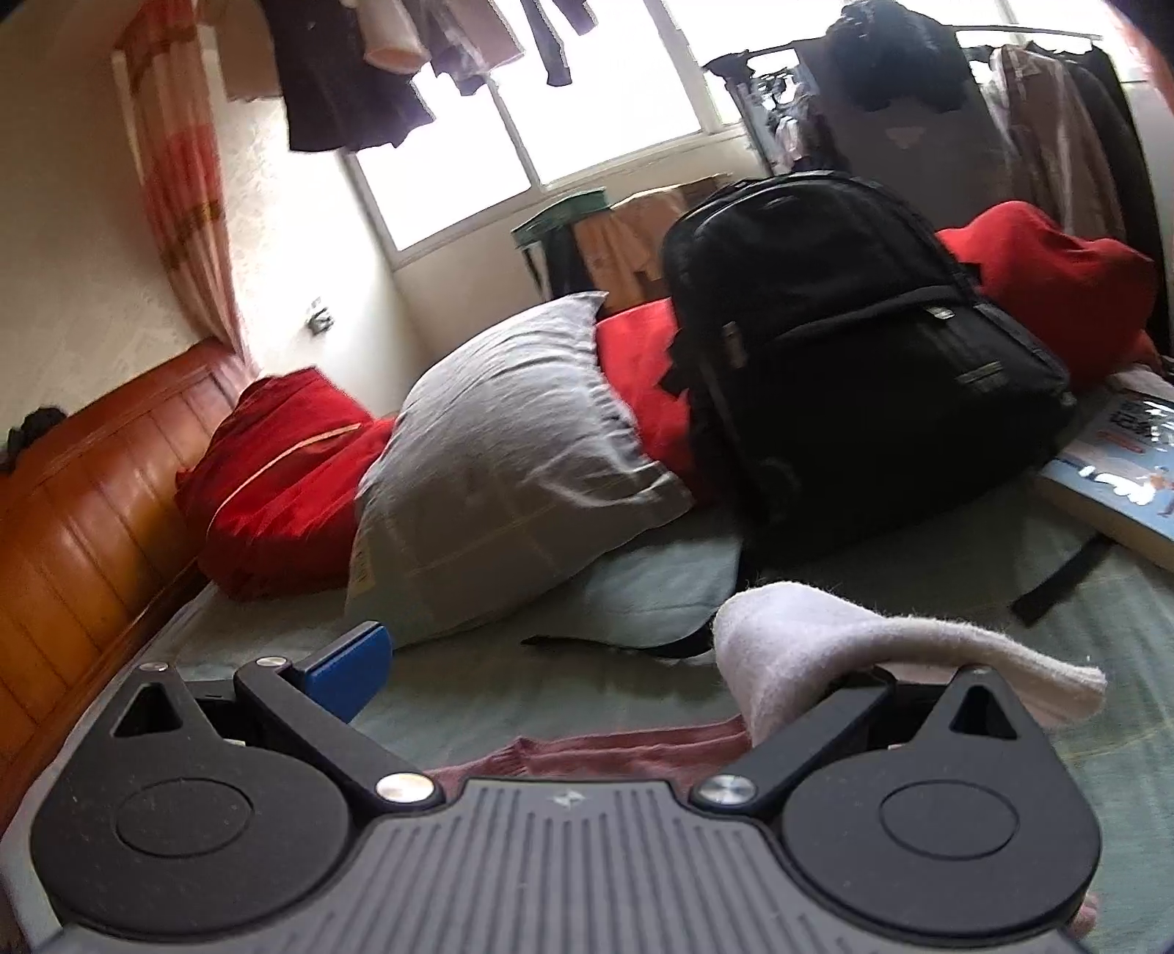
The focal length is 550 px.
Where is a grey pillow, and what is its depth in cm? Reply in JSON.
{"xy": [511, 472], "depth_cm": 57.9}
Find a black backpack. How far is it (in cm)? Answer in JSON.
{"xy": [862, 392], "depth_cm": 35.6}
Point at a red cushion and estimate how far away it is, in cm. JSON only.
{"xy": [266, 501], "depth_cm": 91.8}
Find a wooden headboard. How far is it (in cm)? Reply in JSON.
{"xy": [116, 525], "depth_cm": 96.5}
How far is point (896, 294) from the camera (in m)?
0.372
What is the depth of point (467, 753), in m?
0.431
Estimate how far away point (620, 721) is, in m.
0.402
